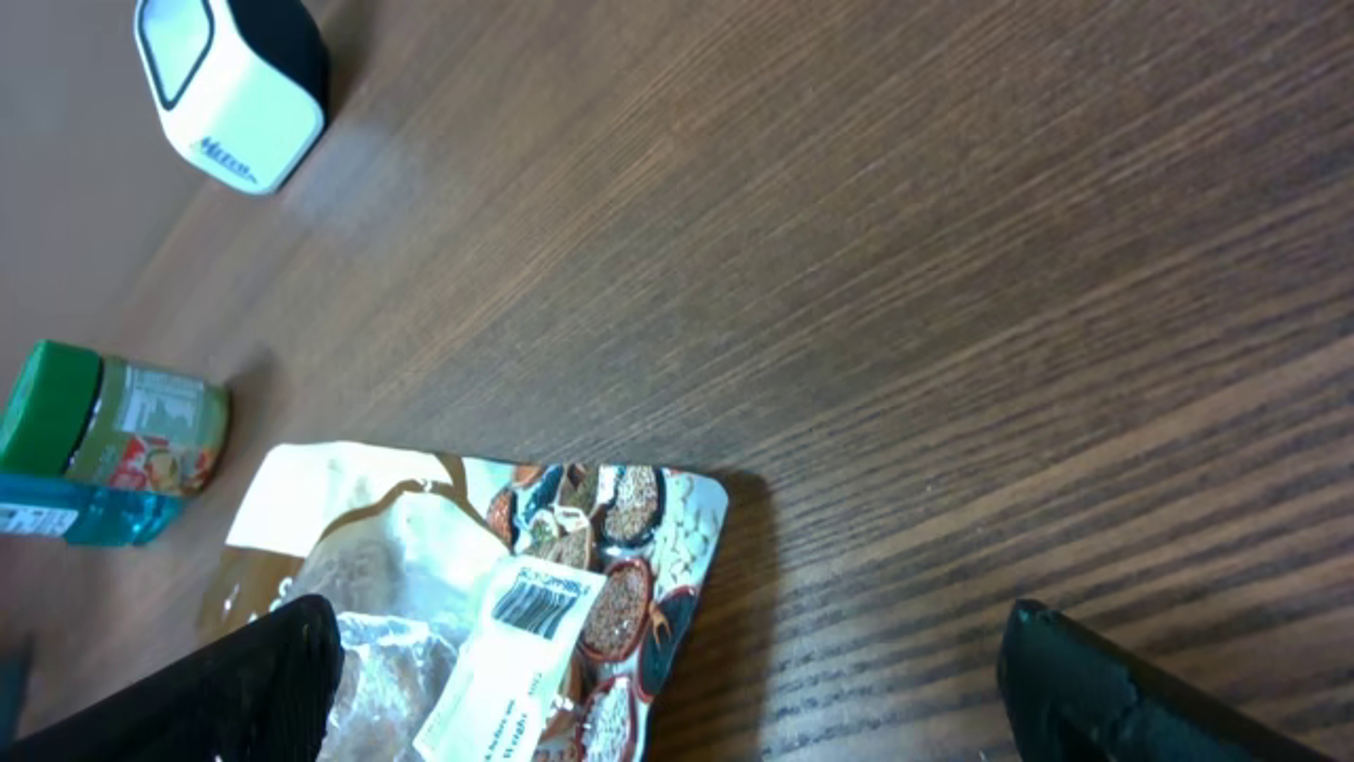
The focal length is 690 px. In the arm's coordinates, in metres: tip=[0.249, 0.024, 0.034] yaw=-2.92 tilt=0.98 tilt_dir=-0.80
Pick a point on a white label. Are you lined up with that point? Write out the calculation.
White label: at (487, 720)
Where the gripper would land if lowered vertically: (826, 635)
Error right in the picture ≈ -0.068 m
Error up in the picture ≈ -0.018 m
Picture right, in the arm's axes = (cos(yaw), sin(yaw)) = (cos(-2.92), sin(-2.92)) = (-0.976, -0.220)
Picture up, in the arm's axes = (-sin(yaw), cos(yaw)) = (0.220, -0.976)
Move = error right × picture right + error up × picture up = -0.068 × (-0.976, -0.220) + (-0.018) × (0.220, -0.976) = (0.062, 0.033) m
Goal = tip + move = (0.249, 0.024) + (0.062, 0.033) = (0.311, 0.057) m
Distance to move = √(0.062² + 0.033²) = 0.070 m
Lined up (within 0.02 m)? 0.070 ≥ 0.02, so no
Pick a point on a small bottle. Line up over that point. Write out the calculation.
Small bottle: at (92, 515)
Where the gripper would land if lowered vertically: (826, 635)
Error right in the picture ≈ -0.424 m
Error up in the picture ≈ 0.060 m
Picture right, in the arm's axes = (cos(yaw), sin(yaw)) = (cos(-2.92), sin(-2.92)) = (-0.976, -0.220)
Picture up, in the arm's axes = (-sin(yaw), cos(yaw)) = (0.220, -0.976)
Move = error right × picture right + error up × picture up = -0.424 × (-0.976, -0.220) + 0.060 × (0.220, -0.976) = (0.427, 0.035) m
Goal = tip + move = (0.249, 0.024) + (0.427, 0.035) = (0.676, 0.059) m
Distance to move = √(0.427² + 0.035²) = 0.428 m
Already lined up (within 0.02 m)? 0.428 ≥ 0.02, so no
